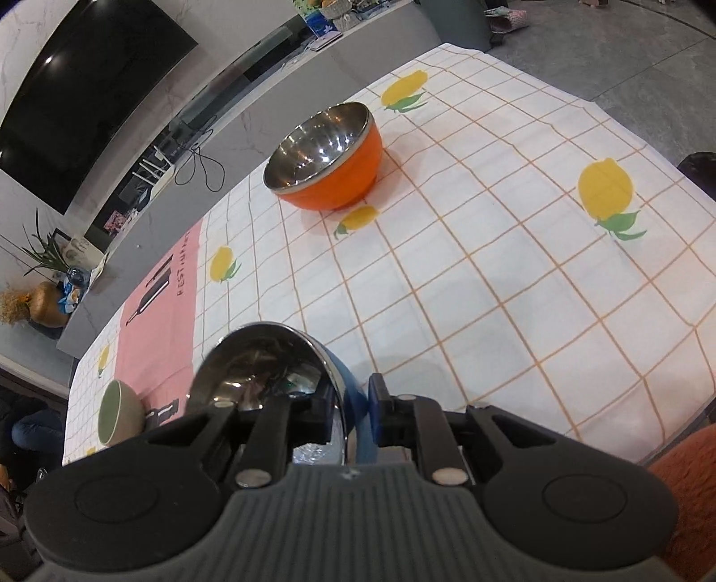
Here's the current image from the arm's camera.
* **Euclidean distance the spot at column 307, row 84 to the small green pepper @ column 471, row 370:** No small green pepper in view
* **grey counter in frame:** Yes
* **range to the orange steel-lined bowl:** 26.5 centimeters
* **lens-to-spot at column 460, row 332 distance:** 21.5 centimeters
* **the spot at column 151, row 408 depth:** 38.4 centimeters
